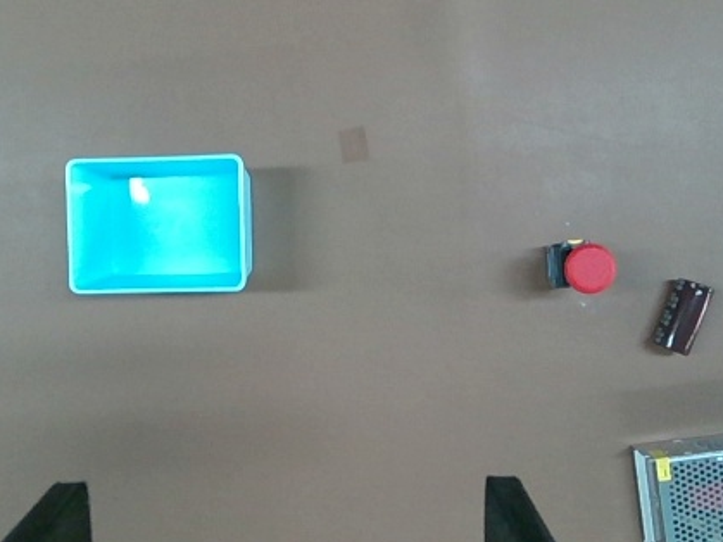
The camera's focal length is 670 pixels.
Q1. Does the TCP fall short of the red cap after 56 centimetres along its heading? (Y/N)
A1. N

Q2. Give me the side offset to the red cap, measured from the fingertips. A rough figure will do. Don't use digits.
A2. Right: twenty-one centimetres

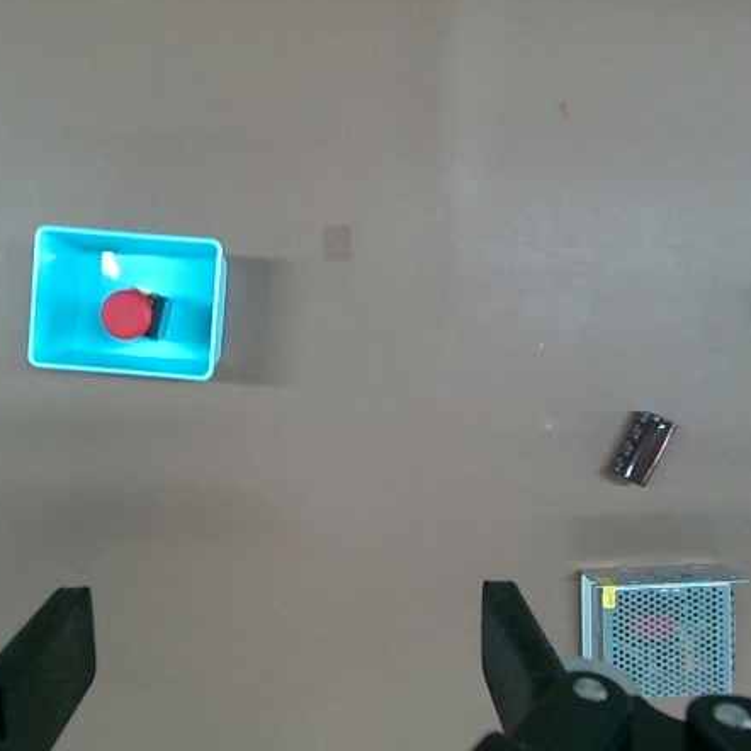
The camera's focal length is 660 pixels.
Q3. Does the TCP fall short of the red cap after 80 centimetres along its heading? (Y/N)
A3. N

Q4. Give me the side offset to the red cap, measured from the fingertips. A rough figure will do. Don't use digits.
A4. Left: fifteen centimetres

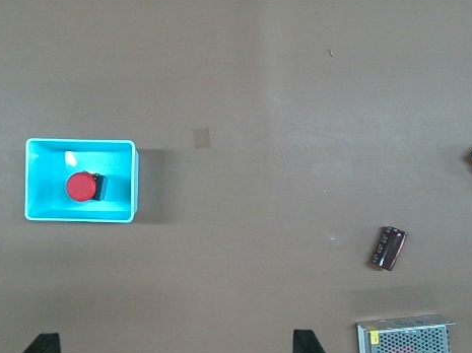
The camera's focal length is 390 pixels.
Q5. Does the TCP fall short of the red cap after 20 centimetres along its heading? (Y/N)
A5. Y

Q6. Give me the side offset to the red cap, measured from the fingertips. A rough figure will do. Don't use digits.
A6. Left: fifteen centimetres

